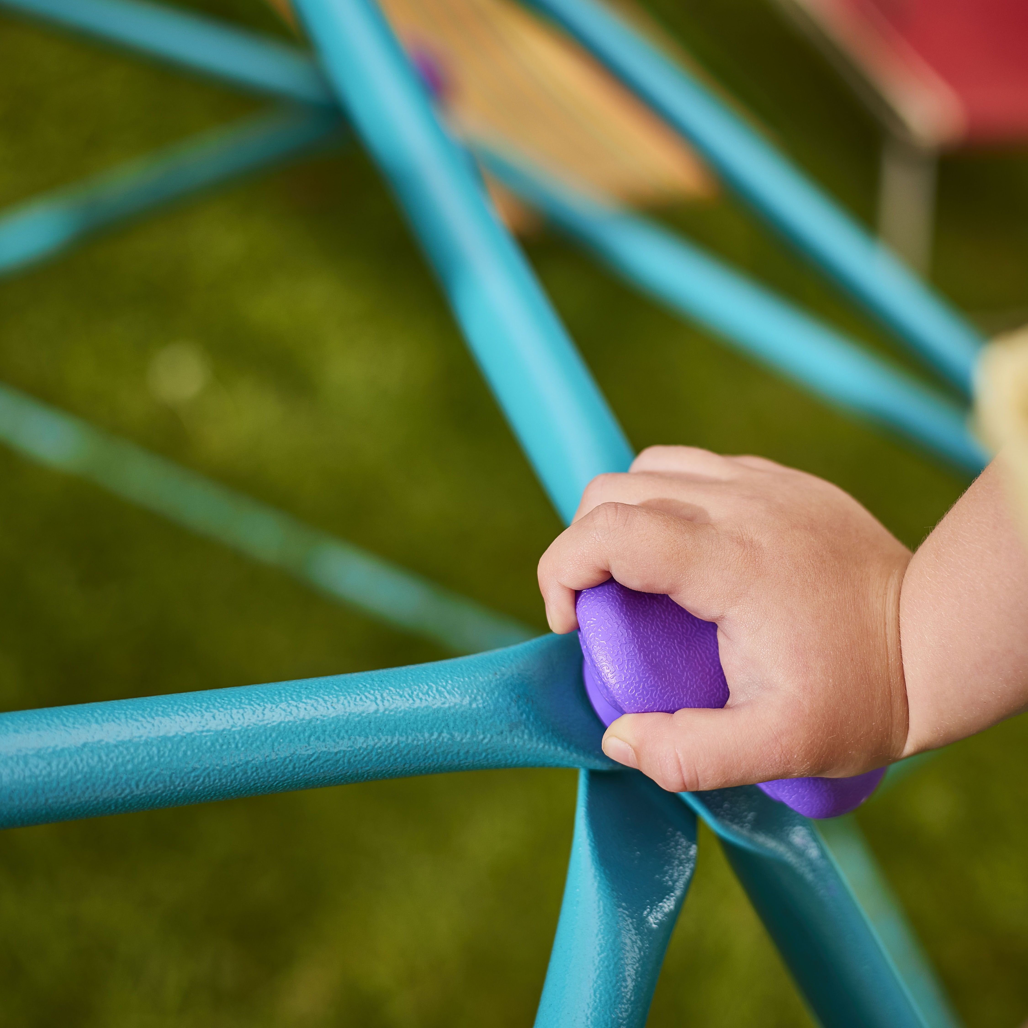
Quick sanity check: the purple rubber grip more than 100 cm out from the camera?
Nope

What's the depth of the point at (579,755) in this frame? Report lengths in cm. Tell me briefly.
It's roughly 44.9 cm from the lens.

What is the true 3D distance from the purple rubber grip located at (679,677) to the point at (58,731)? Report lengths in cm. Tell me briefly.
roughly 16.5 cm

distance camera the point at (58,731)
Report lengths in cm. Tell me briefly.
About 39.5 cm.

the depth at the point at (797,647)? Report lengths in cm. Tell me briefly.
I'd say 42.0 cm.

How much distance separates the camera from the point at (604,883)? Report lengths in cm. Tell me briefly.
About 43.6 cm.

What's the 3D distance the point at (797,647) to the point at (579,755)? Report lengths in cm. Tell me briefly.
Roughly 7.3 cm in a straight line.

